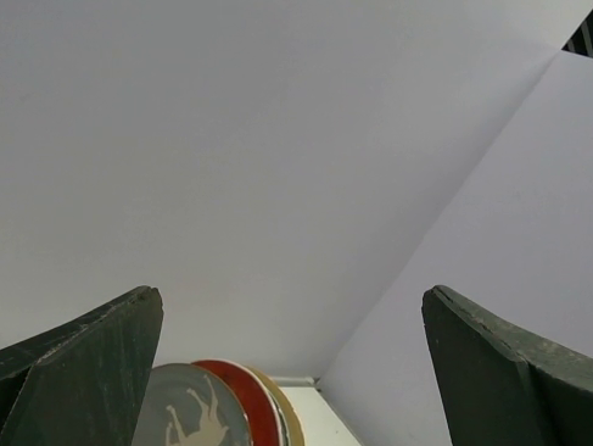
What depth does the camera see point <318, 319> at (centimetres)? 104.1
Give me the depth of point <393, 427>. (Unit: centimetres) 104.2
Camera-to-point <212, 288> range (centimetres)? 80.5
how far away is point <446, 383> from the camera in this shot
(Unit: centimetres) 12.5
Looking at this photo, what's the depth of point <521, 371> (centimetres)? 8.0
How far from the camera would you say point <530, 152> is (centimetres)? 97.8
Please tell me the depth of point <234, 204> as seen from the camera. (Unit: centimetres) 73.5
Point <521, 371> is how far from point <393, 427> (centimetres)? 107.0
